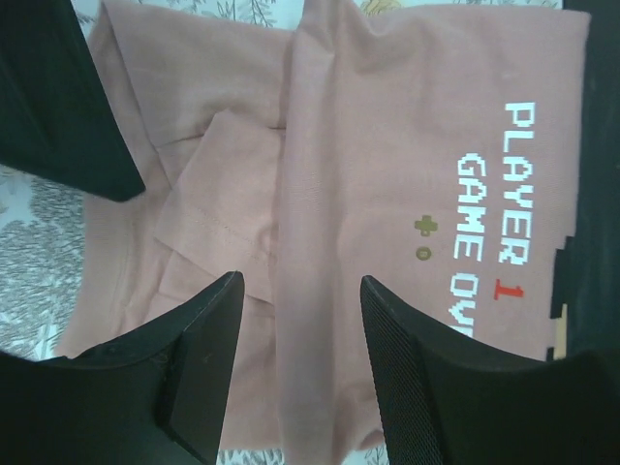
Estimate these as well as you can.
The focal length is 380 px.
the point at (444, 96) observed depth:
19.1cm
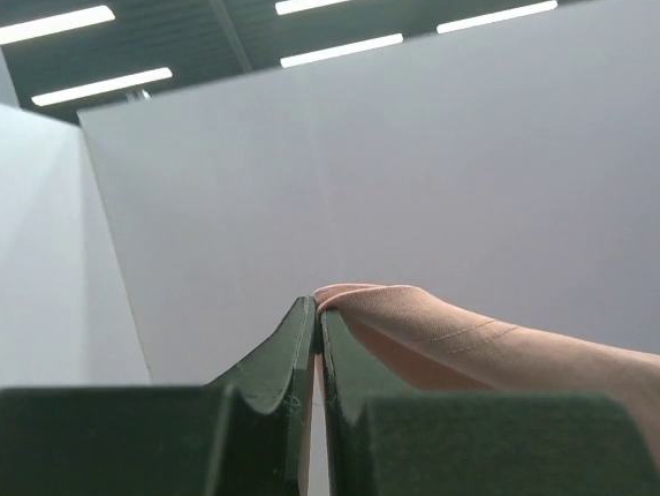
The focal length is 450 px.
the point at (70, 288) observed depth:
65.6cm
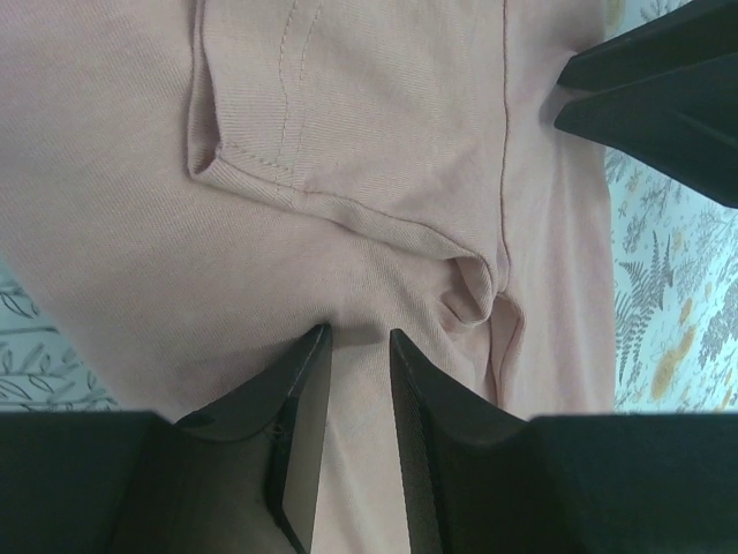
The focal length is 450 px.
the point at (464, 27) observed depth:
15.4cm
